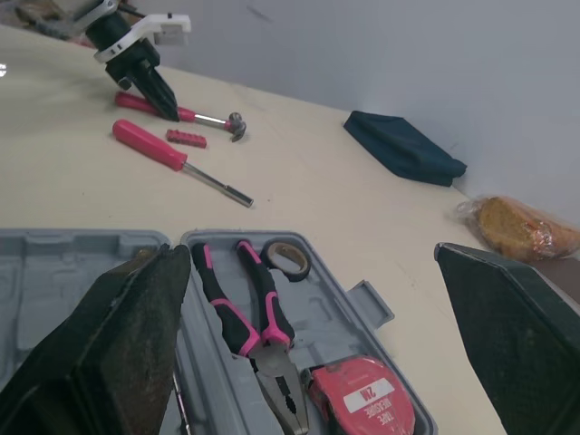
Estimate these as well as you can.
[INFO] the point at x=364, y=371 z distance from camera: 23.1cm
[INFO] the point at x=222, y=154 vs the point at x=355, y=139 closest: the point at x=222, y=154
[INFO] distance from camera to the point at x=140, y=97: 45.8cm
[INFO] the point at x=481, y=273 depth (from camera): 7.7cm
[INFO] viewer distance to the point at x=335, y=140: 70.1cm
